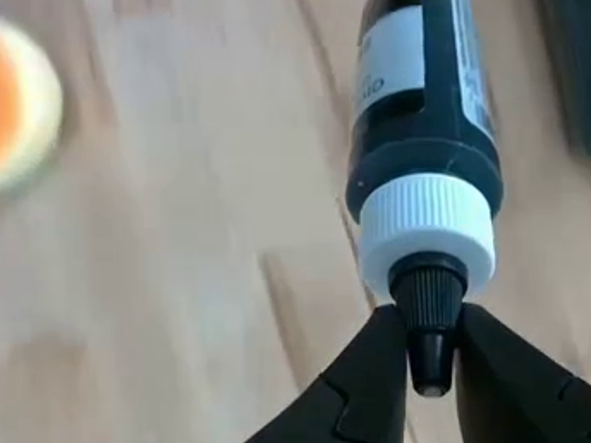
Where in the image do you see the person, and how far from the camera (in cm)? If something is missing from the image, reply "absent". absent
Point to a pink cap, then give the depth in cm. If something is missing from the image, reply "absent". absent
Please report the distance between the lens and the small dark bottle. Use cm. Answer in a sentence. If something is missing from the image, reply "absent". The depth is 11.7 centimeters.
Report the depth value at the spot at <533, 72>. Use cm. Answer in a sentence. The camera is 26.0 centimeters from the spot at <533, 72>.
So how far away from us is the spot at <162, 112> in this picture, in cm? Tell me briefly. Close to 28.1 centimeters.
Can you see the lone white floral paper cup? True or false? False.
